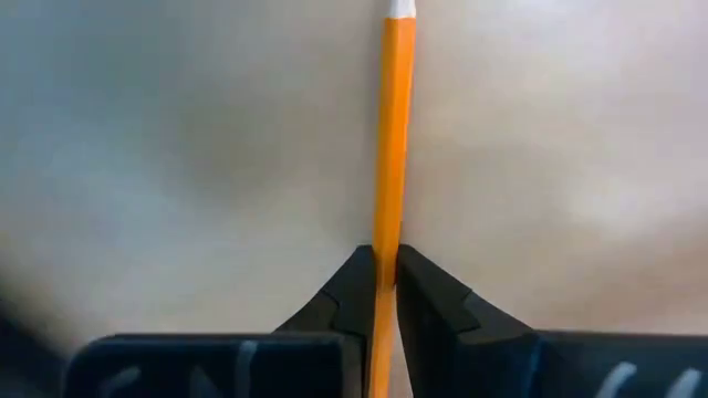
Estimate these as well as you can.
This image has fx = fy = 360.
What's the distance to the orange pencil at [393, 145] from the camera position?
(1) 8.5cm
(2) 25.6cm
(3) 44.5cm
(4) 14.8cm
1
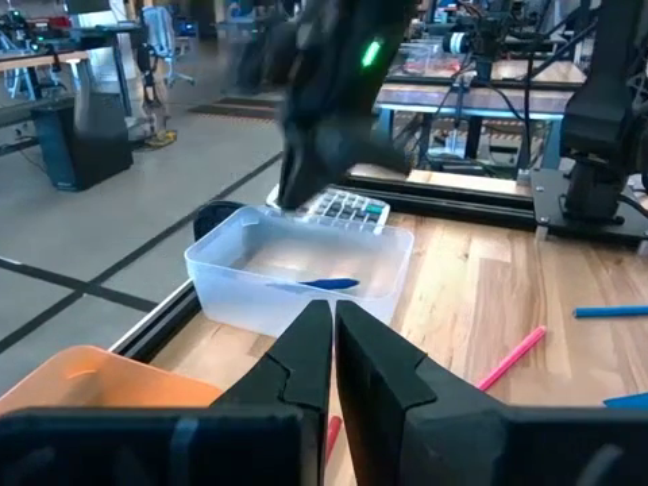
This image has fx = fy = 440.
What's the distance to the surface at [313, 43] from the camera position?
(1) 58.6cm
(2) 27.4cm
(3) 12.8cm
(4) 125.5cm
2
